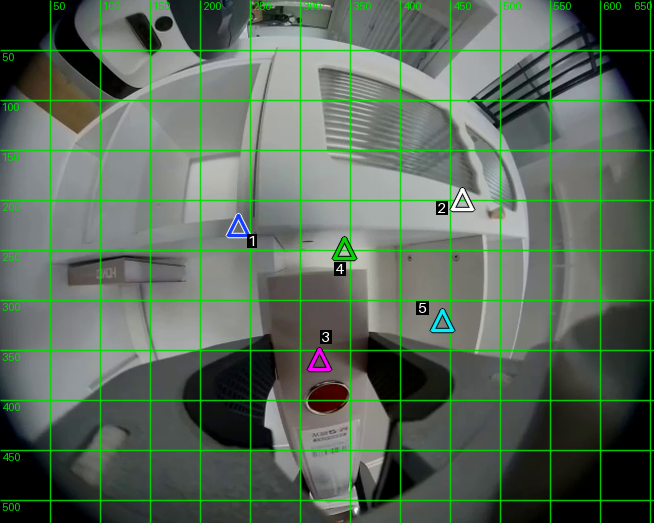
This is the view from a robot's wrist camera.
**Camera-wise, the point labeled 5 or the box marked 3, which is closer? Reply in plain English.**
That would be the box marked 3.

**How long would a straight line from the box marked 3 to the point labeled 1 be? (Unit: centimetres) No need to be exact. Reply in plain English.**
I'd say 12 centimetres.

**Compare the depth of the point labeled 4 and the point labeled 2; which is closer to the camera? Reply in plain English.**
Should be the point labeled 2.

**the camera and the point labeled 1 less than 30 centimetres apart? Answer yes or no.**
yes

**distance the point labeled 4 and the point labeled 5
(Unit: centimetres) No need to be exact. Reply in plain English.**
approx 28 centimetres

